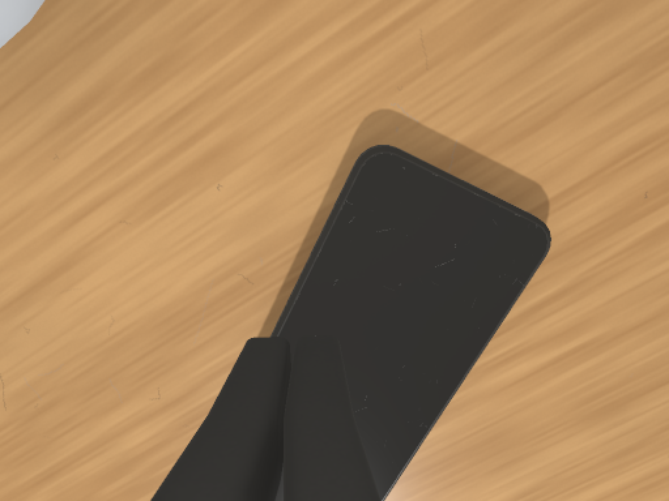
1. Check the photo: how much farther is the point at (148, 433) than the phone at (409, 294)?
1.1 in
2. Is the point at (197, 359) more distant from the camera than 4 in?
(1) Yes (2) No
1
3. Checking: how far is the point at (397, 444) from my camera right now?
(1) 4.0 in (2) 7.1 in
2
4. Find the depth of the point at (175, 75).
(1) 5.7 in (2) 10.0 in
1
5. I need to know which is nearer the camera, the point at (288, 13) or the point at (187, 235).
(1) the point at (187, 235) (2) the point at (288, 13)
2
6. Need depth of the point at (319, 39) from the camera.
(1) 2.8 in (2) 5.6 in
2
